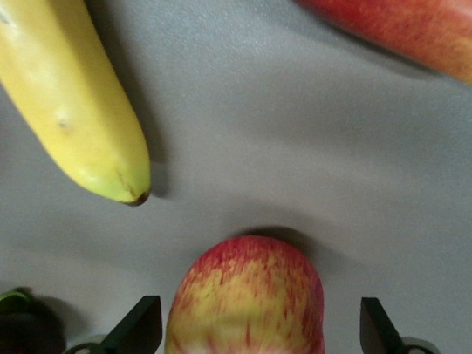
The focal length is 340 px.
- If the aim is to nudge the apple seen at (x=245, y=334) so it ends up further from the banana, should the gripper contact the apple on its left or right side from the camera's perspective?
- left
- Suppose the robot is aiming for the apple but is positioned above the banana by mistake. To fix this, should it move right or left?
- right
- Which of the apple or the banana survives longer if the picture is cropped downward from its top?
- the apple
